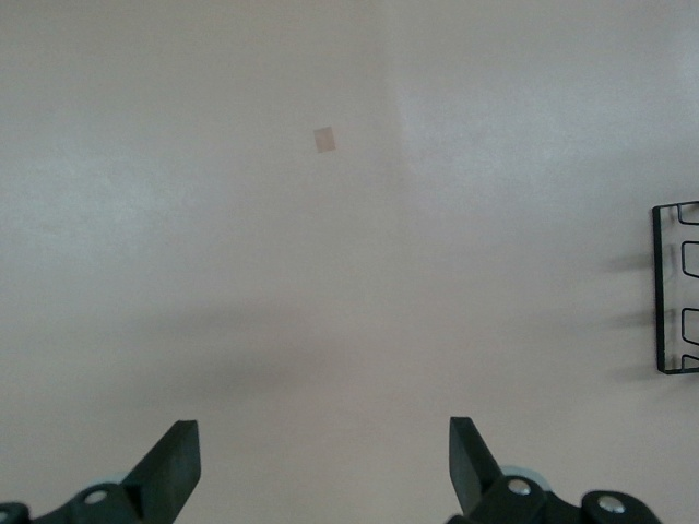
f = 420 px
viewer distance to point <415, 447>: 59.2 cm.
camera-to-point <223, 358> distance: 58.5 cm.
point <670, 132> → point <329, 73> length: 44.3 cm.
